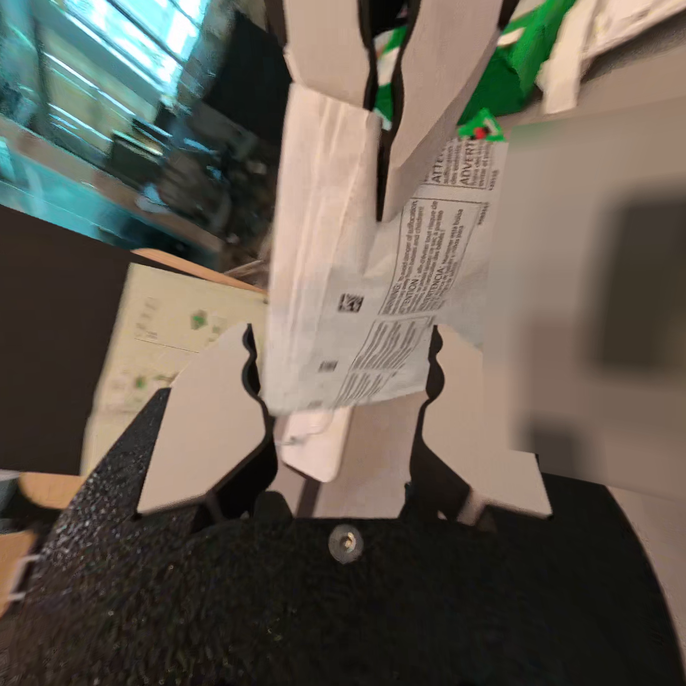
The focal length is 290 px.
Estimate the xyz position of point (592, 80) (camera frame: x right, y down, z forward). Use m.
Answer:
(0.338, -0.355, 0.390)

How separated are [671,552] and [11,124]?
14.770ft

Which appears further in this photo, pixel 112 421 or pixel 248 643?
pixel 112 421

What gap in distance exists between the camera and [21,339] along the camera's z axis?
333 millimetres

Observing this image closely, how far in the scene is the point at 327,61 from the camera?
0.275 feet

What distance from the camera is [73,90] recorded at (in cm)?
426.9

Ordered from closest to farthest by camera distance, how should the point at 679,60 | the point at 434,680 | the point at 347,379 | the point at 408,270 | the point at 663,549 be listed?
the point at 434,680 < the point at 408,270 < the point at 347,379 < the point at 663,549 < the point at 679,60

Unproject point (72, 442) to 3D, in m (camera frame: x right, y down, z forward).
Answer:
(-0.325, 0.119, 0.346)

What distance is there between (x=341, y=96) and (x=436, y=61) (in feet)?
0.091

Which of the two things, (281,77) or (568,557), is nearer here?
(568,557)

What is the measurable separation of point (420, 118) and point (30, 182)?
14.229ft

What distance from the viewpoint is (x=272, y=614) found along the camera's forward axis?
4.2 cm

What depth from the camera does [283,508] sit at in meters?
0.058

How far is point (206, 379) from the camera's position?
91mm

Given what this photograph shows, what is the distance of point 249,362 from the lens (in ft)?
0.323

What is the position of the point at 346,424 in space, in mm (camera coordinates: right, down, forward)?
(7, 142, 502)

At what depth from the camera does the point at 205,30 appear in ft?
10.699

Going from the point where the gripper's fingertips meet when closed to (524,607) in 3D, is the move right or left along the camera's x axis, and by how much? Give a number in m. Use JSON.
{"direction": "right", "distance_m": 0.027}

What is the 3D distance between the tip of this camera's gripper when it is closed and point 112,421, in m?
0.374

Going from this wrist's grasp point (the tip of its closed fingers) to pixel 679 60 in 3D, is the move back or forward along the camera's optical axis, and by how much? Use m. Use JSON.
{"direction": "forward", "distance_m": 0.183}

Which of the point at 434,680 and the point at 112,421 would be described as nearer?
the point at 434,680

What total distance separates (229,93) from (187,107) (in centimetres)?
335.4

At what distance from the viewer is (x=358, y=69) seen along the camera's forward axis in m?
0.083

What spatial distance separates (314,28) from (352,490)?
0.496 m

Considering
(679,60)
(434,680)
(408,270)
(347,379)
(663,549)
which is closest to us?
(434,680)

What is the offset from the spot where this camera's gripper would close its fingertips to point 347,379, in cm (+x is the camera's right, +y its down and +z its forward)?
(0.3, 3.1, 2.4)

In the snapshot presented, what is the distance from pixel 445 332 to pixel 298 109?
0.091 metres
